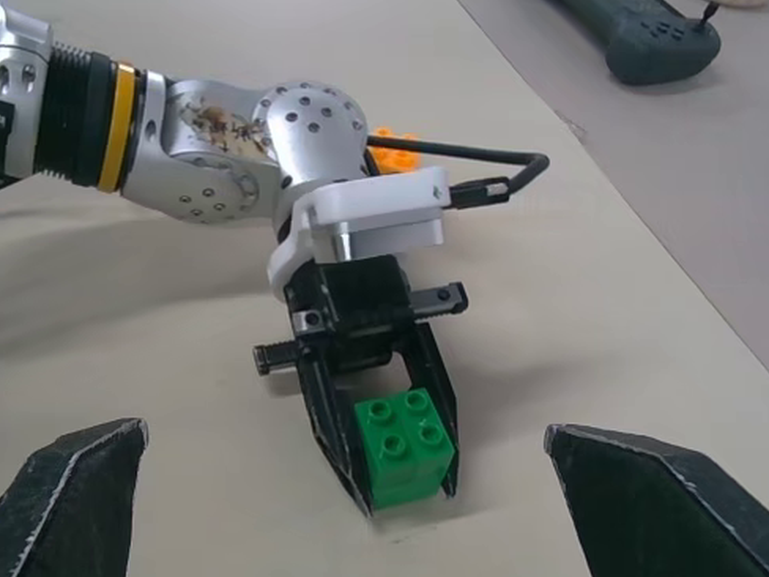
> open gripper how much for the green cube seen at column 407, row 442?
3.3cm
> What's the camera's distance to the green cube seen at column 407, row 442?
23.4cm
